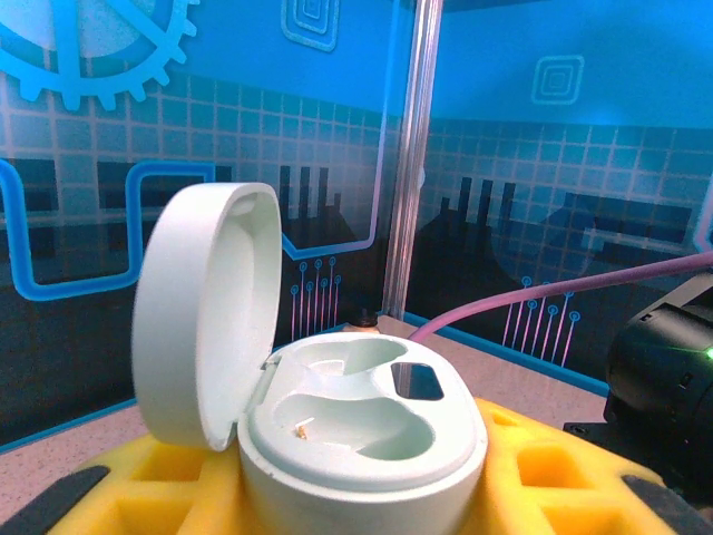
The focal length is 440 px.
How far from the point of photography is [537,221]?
76.3cm

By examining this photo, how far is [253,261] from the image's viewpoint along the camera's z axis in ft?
0.310

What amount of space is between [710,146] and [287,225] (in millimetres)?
624

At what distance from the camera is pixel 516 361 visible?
80.7 centimetres

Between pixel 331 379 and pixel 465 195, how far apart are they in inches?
31.95

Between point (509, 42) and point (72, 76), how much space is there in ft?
2.190

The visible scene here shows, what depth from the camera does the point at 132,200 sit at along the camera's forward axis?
51.6cm

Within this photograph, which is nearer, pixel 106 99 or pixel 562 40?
pixel 106 99

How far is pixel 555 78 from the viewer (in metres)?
0.712

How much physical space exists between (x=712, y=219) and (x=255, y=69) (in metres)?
0.677

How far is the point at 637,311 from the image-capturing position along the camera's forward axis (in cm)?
68.1

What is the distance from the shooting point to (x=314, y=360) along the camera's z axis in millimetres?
95

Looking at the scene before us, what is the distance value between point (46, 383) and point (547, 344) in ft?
2.484

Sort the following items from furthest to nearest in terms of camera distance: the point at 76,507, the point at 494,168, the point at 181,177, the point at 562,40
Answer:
the point at 494,168
the point at 562,40
the point at 181,177
the point at 76,507

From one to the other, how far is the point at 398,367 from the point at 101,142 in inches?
20.16

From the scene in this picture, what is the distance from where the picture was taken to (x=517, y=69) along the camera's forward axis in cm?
74.8

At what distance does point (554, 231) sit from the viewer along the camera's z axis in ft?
2.452

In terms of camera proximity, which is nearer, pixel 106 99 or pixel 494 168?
pixel 106 99

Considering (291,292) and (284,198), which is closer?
(284,198)

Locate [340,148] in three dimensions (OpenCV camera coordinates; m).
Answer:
(-0.028, -0.207, 0.763)

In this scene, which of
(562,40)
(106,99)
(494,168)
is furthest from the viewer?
(494,168)

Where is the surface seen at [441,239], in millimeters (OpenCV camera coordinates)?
(175, -57, 891)

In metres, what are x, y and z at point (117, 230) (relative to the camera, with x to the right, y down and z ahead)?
(-0.283, -0.043, 0.510)
